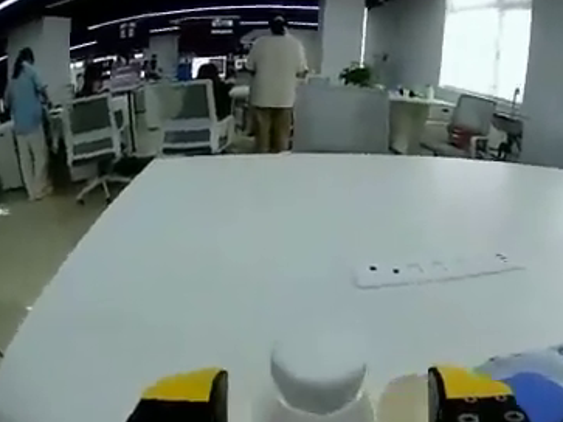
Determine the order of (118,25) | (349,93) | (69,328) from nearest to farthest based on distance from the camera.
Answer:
1. (69,328)
2. (349,93)
3. (118,25)

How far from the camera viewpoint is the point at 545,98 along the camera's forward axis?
6.906 ft

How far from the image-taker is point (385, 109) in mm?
1492

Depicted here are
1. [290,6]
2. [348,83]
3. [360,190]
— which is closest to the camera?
[360,190]

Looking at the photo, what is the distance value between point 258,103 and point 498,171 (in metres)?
2.079

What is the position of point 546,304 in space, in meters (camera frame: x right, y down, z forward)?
(0.359, 0.127, 0.325)

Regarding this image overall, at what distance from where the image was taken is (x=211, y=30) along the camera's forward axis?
2.902m

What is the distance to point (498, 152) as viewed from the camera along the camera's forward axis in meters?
2.438

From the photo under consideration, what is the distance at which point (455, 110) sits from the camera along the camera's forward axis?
273.5cm

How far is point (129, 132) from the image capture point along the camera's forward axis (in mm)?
3200

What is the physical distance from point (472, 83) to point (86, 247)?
4.201m

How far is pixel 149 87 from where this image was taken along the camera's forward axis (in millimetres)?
2394

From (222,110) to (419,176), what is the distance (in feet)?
6.935

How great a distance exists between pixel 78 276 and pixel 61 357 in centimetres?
15.7

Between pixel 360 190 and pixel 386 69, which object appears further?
pixel 386 69

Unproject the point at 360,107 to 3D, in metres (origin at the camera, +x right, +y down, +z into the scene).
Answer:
(0.374, -0.507, 1.510)

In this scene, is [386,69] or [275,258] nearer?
[275,258]

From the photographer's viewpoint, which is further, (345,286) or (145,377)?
(345,286)

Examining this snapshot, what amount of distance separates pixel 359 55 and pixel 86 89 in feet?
14.977

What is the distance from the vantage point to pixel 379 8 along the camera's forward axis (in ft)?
18.877

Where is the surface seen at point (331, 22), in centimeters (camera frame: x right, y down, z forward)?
(76.1, -333.3, 504.7)

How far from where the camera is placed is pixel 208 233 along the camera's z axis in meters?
0.523

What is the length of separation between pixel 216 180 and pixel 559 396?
736 mm
